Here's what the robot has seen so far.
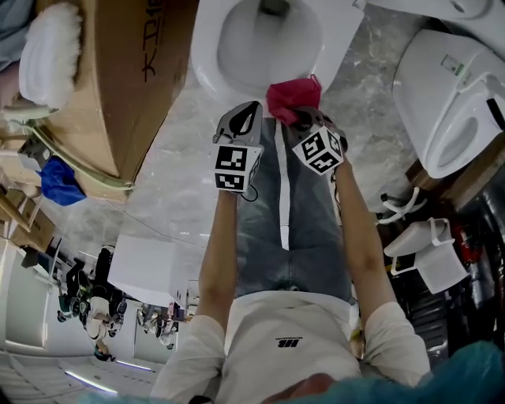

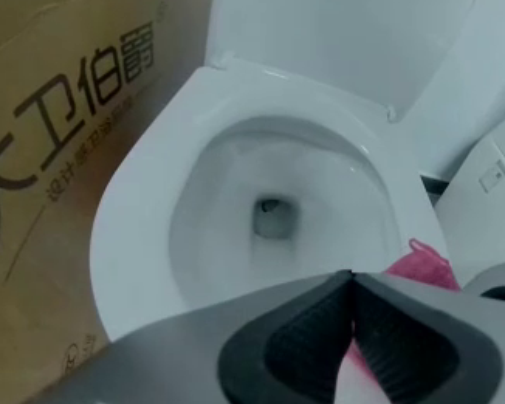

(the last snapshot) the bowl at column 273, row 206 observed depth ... 22.3 inches
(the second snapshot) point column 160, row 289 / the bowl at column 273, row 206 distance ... 16.1 inches
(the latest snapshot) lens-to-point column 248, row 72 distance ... 12.8 inches
